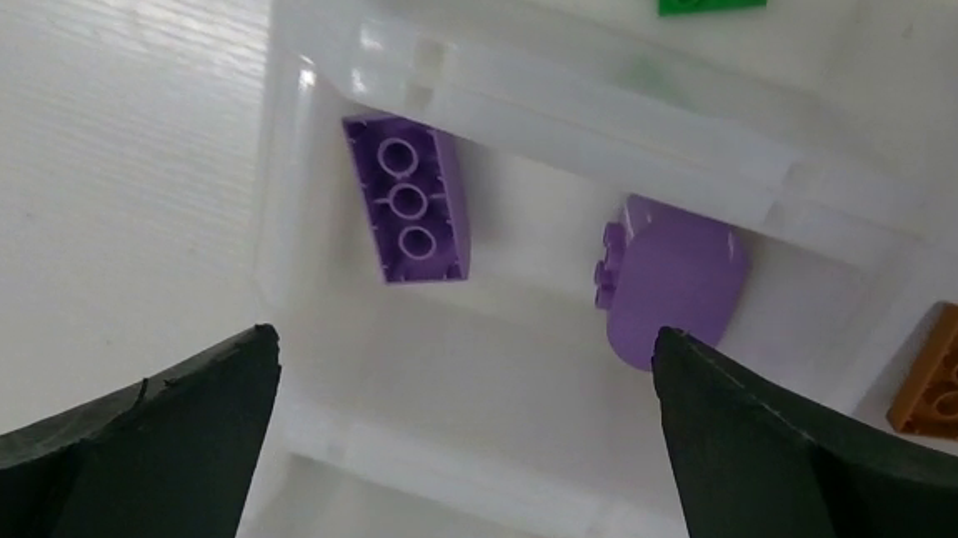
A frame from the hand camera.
If the yellow-orange lego seen at (x=952, y=395) tows the purple brick seen at (x=404, y=159) behind it, which way is the pair heading in the image, right or left?
A: right
B: left
A

Horizontally in the camera view, the space between the purple brick seen at (x=404, y=159) and the yellow-orange lego seen at (x=952, y=395) lies on which side of the purple brick seen at (x=404, y=159), right or left?
A: left
B: right
B

